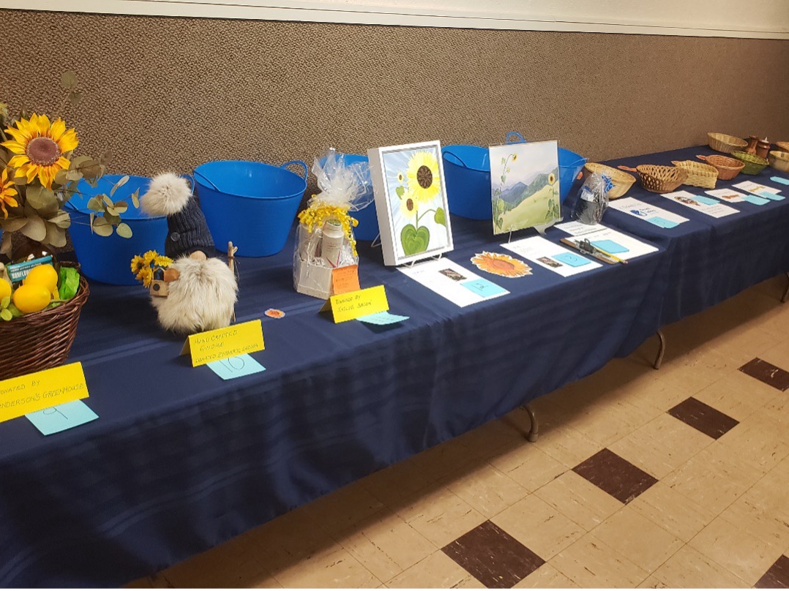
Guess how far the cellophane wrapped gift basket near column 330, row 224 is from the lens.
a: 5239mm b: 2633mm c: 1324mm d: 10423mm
c

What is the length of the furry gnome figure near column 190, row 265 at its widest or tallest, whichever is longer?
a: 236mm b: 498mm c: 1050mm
a

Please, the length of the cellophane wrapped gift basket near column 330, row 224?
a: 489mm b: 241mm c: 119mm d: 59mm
b

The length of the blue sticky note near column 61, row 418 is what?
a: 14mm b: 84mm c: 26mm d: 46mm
b

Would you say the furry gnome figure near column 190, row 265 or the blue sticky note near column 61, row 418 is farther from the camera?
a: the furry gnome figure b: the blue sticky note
a

